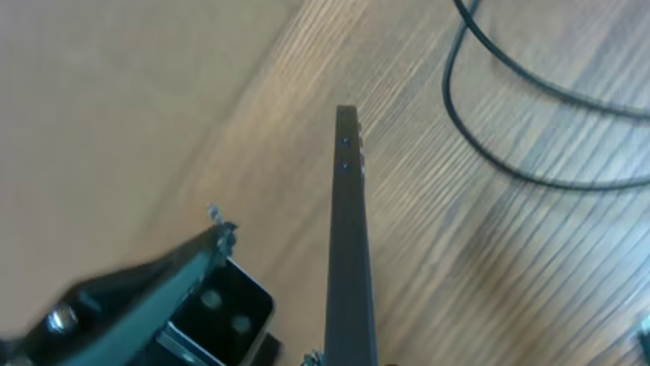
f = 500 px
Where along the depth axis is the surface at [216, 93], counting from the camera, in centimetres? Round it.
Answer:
The depth is 50 cm.
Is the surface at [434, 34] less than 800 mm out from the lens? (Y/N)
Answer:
Y.
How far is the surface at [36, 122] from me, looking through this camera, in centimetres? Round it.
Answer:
The depth is 43 cm.
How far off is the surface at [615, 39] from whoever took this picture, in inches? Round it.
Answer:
I'd estimate 12 in.
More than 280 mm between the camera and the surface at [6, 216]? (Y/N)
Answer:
Y.
